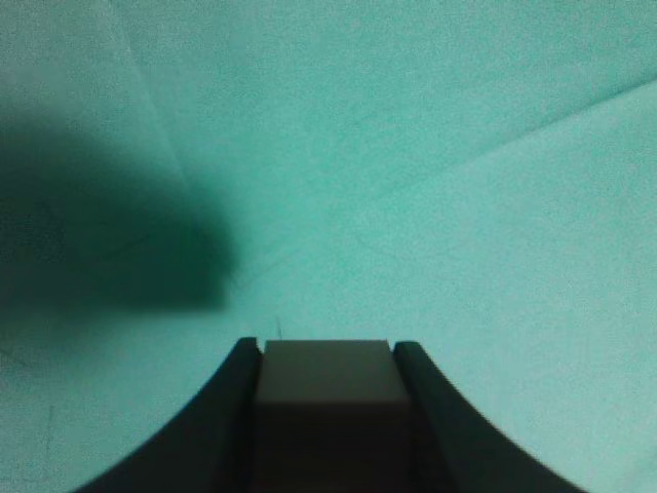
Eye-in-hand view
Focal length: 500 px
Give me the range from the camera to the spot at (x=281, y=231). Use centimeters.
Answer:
18.9cm.
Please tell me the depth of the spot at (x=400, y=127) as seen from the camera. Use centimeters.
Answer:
19.1cm.
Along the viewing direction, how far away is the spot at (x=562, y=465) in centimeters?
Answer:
21.0cm.
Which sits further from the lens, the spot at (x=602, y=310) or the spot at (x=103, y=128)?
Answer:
The spot at (x=602, y=310).
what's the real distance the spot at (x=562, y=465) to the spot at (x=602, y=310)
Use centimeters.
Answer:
6.6cm.
